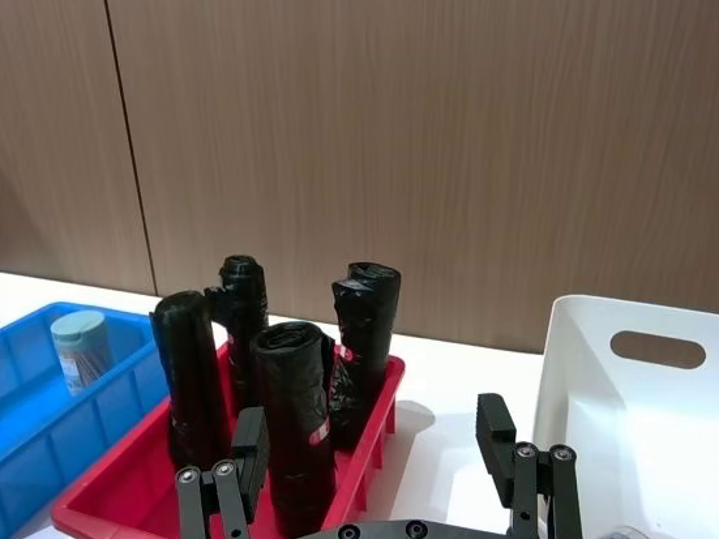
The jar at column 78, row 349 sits 19.6 in from the camera.
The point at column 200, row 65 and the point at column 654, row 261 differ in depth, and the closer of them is the point at column 654, row 261.
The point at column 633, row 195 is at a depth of 19.7 in.
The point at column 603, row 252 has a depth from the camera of 21.0 in.
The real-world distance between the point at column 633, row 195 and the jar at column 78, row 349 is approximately 22.1 in.
